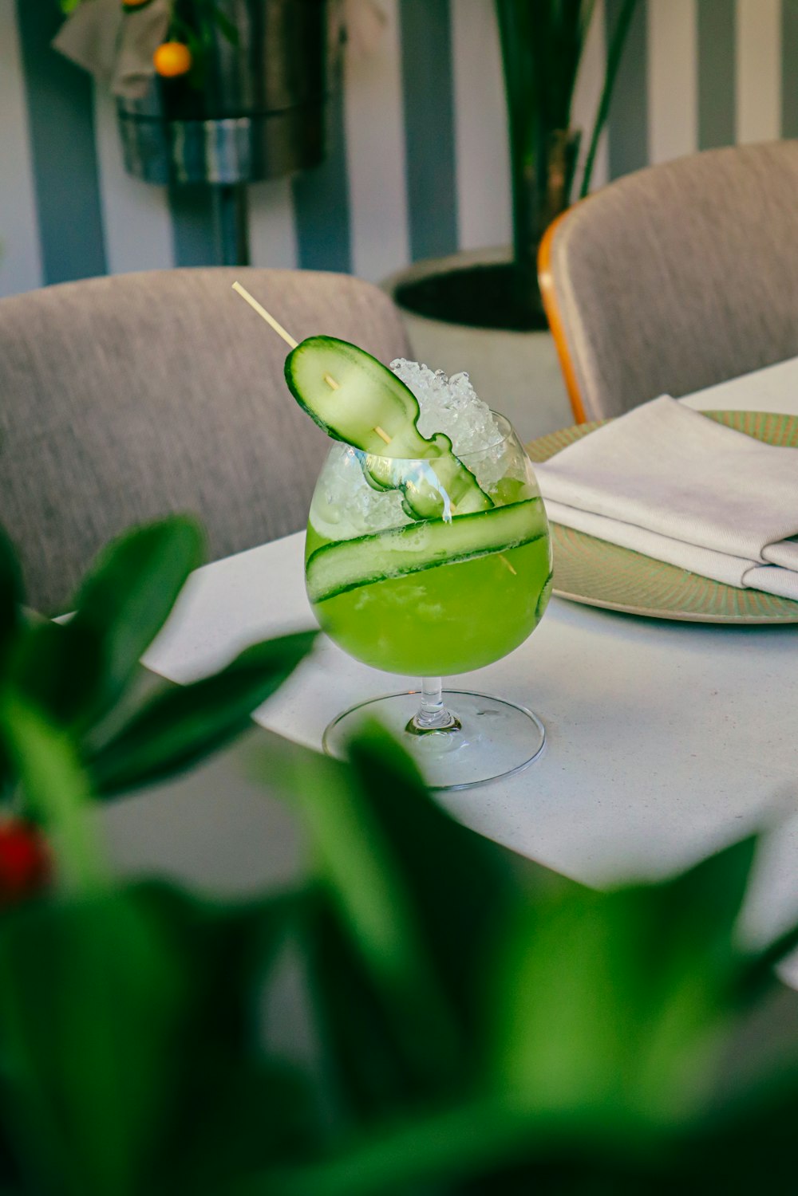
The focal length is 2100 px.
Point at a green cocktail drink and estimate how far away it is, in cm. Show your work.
Pixel: (443, 603)
Edge pixels: (328, 634), (551, 572)
Size in pixels = sqrt((551 - 328)**2 + (634 - 572)**2) = 231 px
Actual size ~ 10.0 cm
Distance from the camera = focal length * actual size / size in pixels = 2100 * 10.0 / 231 = 90.9 cm
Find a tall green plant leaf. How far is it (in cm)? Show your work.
Pixel: (195, 717)
Edge pixels: (95, 784), (315, 636)
Size in pixels = sqrt((315 - 95)**2 + (784 - 636)**2) = 265 px
Actual size ~ 6.5 cm
Distance from the camera = focal length * actual size / size in pixels = 2100 * 6.5 / 265 = 51.5 cm
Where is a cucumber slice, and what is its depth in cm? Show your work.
Pixel: (421, 547)
Edge pixels: (306, 578), (543, 516)
Size in pixels = sqrt((543 - 306)**2 + (578 - 516)**2) = 245 px
Actual size ~ 10.4 cm
Distance from the camera = focal length * actual size / size in pixels = 2100 * 10.4 / 245 = 89.1 cm
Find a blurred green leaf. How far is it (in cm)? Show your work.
Pixel: (397, 925)
Edge pixels: (376, 731), (419, 1093)
Size in pixels = sqrt((419 - 376)**2 + (1093 - 731)**2) = 365 px
Actual size ~ 8.1 cm
Distance from the camera = focal length * actual size / size in pixels = 2100 * 8.1 / 365 = 46.6 cm
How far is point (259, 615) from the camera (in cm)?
109.5
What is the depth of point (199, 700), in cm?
51.5
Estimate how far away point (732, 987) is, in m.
0.463
